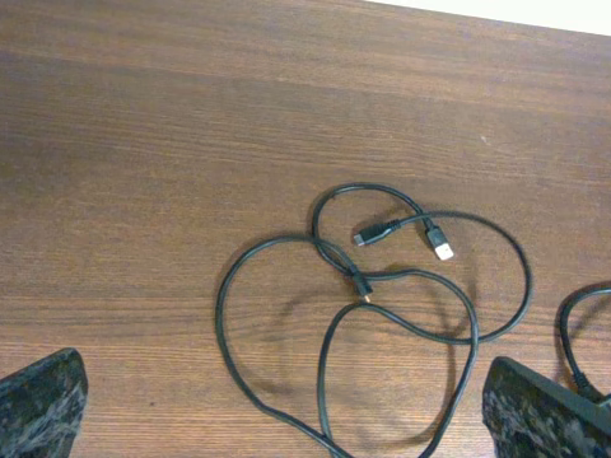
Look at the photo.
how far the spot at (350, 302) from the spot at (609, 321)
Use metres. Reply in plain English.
Straight-line distance, the spot at (350, 302) to the spot at (609, 321): 0.262 m.

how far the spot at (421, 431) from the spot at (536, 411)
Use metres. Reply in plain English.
Straight-line distance, the spot at (421, 431) to the spot at (536, 411): 0.296 m.

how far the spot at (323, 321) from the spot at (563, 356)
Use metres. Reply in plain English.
Straight-line distance, the spot at (323, 321) to the spot at (563, 356): 0.228 m.

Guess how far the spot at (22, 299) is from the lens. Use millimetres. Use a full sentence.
The z-distance from the camera to the spot at (22, 299) is 323 mm.

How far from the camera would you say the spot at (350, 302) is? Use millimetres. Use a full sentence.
The camera sees the spot at (350, 302) at a depth of 371 mm.

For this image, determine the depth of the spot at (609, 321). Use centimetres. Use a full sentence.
In camera coordinates, the spot at (609, 321) has a depth of 41.0 cm.

